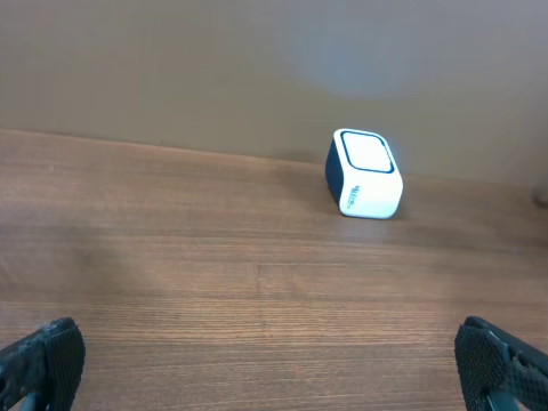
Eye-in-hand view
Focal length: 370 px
The surface at (162, 267) sits 14.4 inches from the camera.
From the surface at (130, 159) to the surface at (219, 222) it is 7.7 inches.
Between the surface at (130, 159) and the surface at (445, 337), the more distant from the lens is the surface at (130, 159).
The segment joining the surface at (162, 267) and the surface at (445, 337) has a length of 11.3 inches.
In this image, the depth of the surface at (359, 125) is roughly 25.2 inches.
From where the picture was taken, the surface at (219, 222) is about 17.9 inches away.
Looking through the camera, the surface at (436, 58) is about 23.4 inches away.
